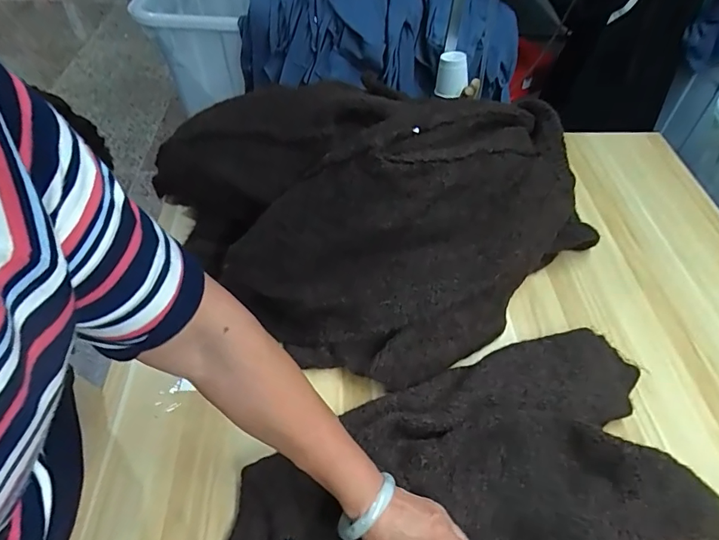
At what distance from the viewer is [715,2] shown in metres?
1.37

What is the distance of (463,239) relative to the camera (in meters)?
0.60

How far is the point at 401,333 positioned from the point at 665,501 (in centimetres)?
31.6

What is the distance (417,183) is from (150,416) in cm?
42.7

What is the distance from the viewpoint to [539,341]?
0.62 metres

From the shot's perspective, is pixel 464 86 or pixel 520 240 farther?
pixel 464 86

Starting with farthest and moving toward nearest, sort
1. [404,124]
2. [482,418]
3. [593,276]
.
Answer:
1. [593,276]
2. [404,124]
3. [482,418]

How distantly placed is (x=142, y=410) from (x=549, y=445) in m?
0.47

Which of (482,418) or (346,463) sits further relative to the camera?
(482,418)

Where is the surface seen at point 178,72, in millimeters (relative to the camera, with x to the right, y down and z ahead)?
(-501, -548, 1268)

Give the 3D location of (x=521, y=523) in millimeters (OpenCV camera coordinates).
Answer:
(165, 258, 465)

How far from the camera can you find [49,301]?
0.770 ft

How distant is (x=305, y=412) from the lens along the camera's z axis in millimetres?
389

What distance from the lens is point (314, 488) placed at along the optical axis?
47.9 centimetres

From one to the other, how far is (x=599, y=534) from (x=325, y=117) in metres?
0.54

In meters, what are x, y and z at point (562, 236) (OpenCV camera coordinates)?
(0.310, -0.052, 0.699)

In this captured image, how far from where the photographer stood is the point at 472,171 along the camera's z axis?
59.7 centimetres

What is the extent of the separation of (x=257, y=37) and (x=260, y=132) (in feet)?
2.03

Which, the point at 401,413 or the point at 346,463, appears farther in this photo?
the point at 401,413

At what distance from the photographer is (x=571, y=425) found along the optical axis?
0.50 meters

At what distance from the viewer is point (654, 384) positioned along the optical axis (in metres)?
0.59

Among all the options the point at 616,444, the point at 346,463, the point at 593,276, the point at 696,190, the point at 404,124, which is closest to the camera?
the point at 346,463

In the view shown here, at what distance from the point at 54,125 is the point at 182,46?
1094mm
